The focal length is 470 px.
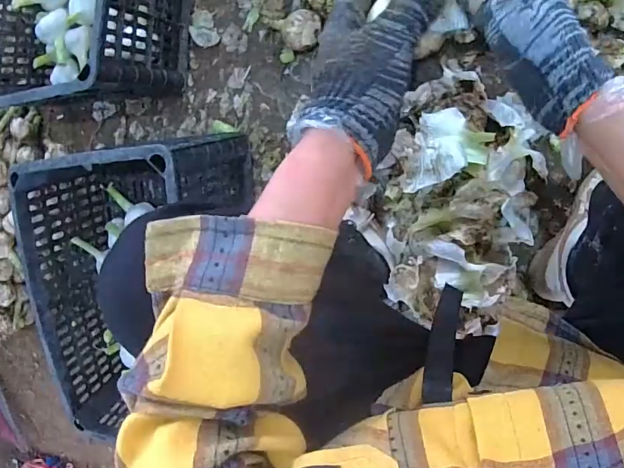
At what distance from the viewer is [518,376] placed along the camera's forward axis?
32.5cm

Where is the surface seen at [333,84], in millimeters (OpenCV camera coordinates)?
(11, -89, 266)

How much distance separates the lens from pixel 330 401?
391 mm

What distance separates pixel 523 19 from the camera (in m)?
0.213

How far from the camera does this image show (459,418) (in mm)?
261

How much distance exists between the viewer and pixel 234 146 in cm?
63.7

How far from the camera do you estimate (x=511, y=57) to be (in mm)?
223

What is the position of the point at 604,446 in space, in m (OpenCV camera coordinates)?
(0.155, 0.114, 0.194)

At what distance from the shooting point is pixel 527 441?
8.77 inches

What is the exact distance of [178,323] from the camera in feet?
0.800

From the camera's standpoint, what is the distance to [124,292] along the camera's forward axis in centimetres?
30.7

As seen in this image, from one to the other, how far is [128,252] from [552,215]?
0.585m

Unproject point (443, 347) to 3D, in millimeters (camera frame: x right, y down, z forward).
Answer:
(111, 96, 373)

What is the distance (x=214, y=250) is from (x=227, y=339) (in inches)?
2.16
